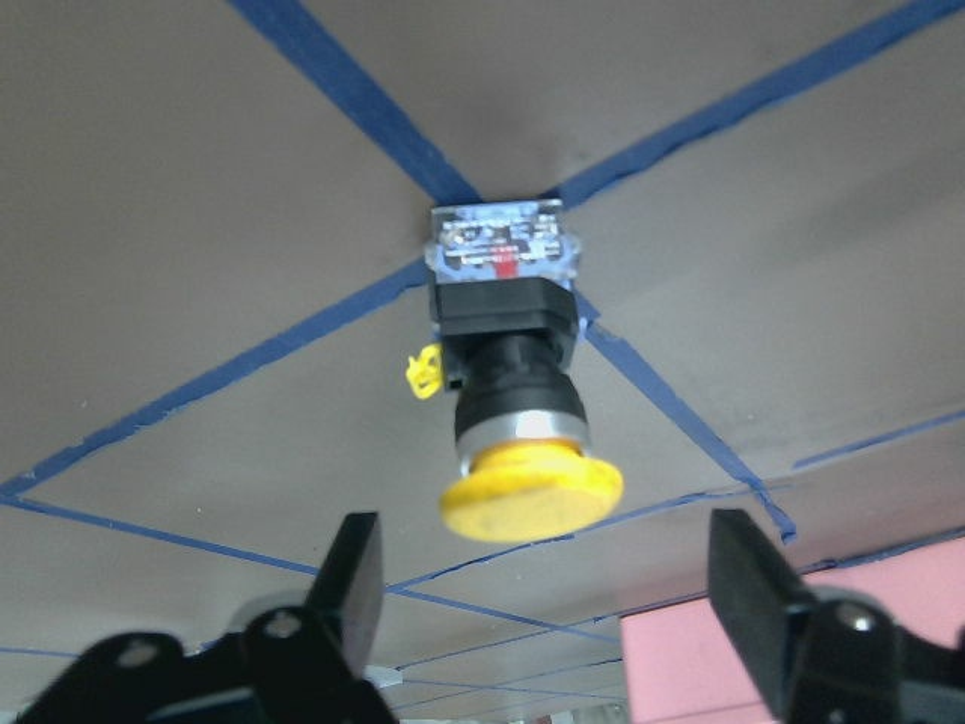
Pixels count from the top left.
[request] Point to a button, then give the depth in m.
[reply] 520,379, 0.14 meters
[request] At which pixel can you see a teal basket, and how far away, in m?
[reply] I can't see the teal basket here.
